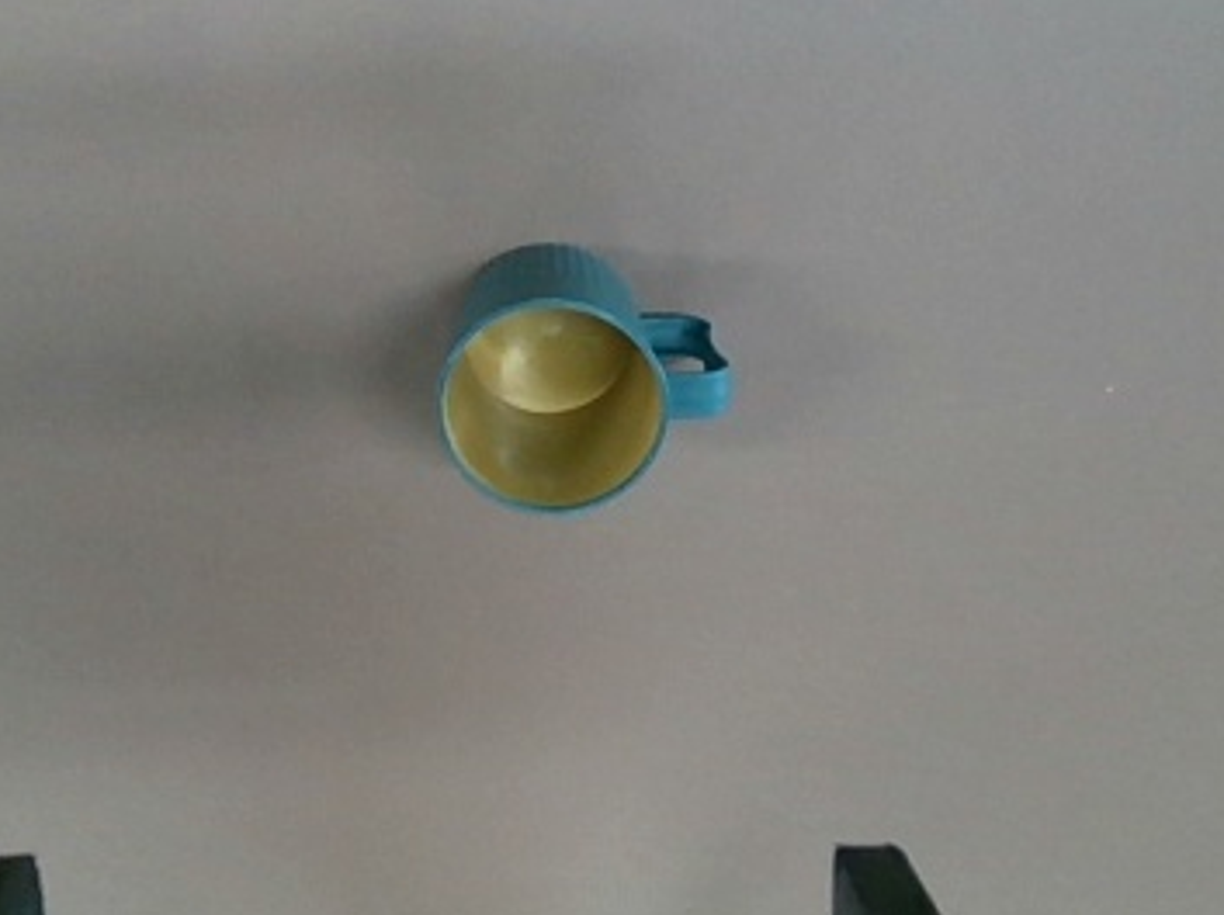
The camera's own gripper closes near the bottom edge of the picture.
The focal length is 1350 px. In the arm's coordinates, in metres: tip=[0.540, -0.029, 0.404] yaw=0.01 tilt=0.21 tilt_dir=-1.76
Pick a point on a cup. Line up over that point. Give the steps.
Cup: at (570, 382)
Where the gripper would land: (530, 217)
Error right in the picture ≈ 0.015 m
Error up in the picture ≈ -0.069 m
Picture right, in the arm's axes = (cos(yaw), sin(yaw)) = (cos(0.01), sin(0.01)) = (1.000, 0.010)
Picture up, in the arm's axes = (-sin(yaw), cos(yaw)) = (-0.010, 1.000)
Move = error right · picture right + error up · picture up = 0.015 · (1.000, 0.010) + (-0.069) · (-0.010, 1.000) = (0.016, -0.069) m
Goal = tip + move = (0.540, -0.029) + (0.016, -0.069) = (0.556, -0.098) m
Length of the move = √(0.016² + (-0.069)²) = 0.071 m
Lined up before the move (within 0.02 m)? 0.071 ≥ 0.02, so no
